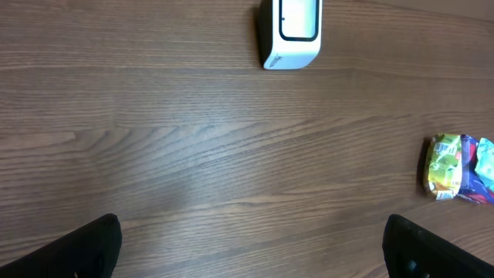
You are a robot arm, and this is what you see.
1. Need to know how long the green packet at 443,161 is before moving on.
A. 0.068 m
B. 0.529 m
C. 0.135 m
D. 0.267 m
C. 0.135 m
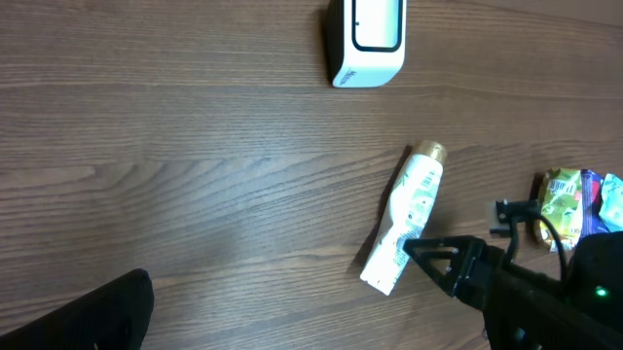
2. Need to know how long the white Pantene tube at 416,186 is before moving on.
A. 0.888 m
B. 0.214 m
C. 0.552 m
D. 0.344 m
B. 0.214 m
